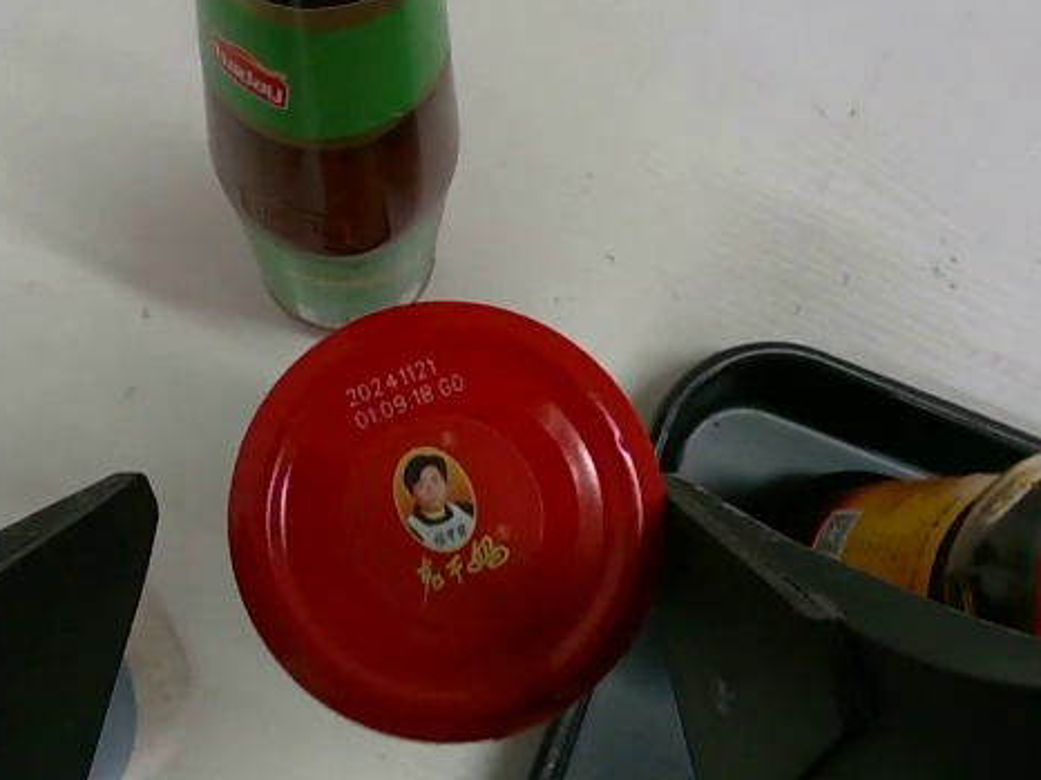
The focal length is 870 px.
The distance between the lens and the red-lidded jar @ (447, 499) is 12 centimetres.
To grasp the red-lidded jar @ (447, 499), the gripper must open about 6 centimetres.
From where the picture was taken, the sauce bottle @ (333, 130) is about 14 centimetres away.
